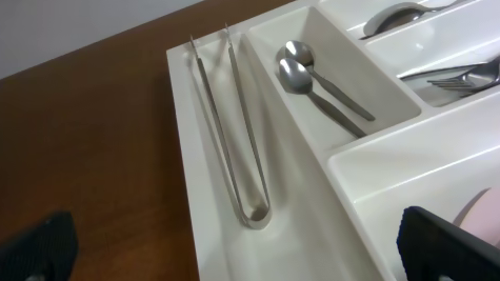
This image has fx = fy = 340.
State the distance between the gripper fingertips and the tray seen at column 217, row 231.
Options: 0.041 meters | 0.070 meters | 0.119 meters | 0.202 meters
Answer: 0.119 meters
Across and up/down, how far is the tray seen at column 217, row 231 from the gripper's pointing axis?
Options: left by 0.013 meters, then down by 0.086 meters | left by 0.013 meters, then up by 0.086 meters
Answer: left by 0.013 meters, then down by 0.086 meters
